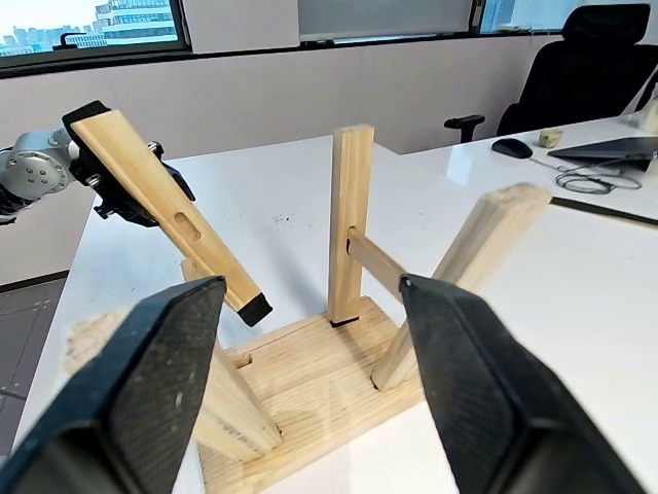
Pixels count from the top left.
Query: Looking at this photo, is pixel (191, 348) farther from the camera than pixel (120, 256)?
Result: No
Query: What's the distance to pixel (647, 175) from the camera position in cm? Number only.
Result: 69.2
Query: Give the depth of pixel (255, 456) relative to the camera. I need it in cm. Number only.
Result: 25.1
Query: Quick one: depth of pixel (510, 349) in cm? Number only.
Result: 6.1
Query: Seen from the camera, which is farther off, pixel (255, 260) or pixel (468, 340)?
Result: pixel (255, 260)
